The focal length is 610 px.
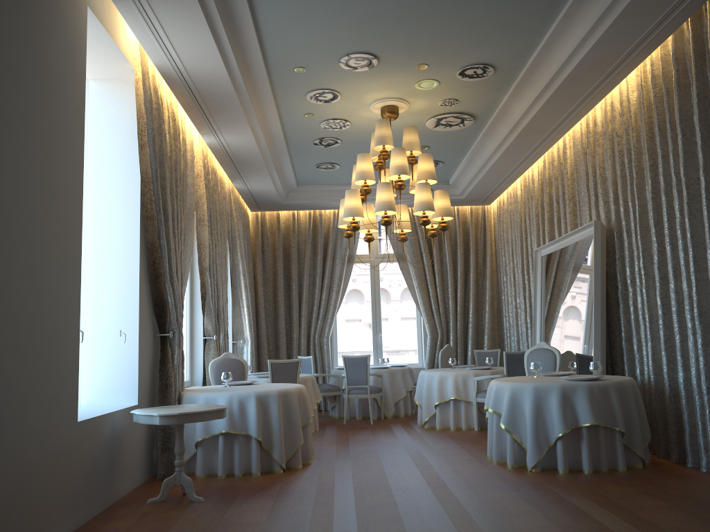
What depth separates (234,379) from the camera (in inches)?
314

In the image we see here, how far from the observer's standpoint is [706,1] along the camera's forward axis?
5.23 m

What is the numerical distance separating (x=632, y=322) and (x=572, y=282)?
121 centimetres

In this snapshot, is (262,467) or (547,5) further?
(262,467)

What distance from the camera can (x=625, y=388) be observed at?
602cm

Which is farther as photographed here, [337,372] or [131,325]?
[337,372]

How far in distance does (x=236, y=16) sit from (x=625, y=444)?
17.9 feet

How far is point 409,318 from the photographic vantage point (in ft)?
63.4

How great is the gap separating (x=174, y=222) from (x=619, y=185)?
510 cm

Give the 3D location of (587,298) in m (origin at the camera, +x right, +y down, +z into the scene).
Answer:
(2.84, 0.40, 7.49)

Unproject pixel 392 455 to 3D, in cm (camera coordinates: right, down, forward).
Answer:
(43, 216, 701)

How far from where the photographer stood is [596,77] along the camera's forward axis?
6.69 m

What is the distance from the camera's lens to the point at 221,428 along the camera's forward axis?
20.0 ft

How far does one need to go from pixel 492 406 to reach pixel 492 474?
78cm

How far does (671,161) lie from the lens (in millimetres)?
6034

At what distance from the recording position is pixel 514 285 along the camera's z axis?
11.6 meters

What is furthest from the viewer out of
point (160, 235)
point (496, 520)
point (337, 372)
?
point (337, 372)

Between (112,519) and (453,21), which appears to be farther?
(453,21)

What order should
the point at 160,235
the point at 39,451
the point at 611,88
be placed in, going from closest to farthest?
the point at 39,451 → the point at 160,235 → the point at 611,88

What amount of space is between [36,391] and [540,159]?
826 centimetres

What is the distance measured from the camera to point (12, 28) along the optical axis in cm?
378

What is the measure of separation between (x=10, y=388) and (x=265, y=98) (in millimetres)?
4803

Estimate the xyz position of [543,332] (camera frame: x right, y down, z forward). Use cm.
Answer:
(278, 98, 907)
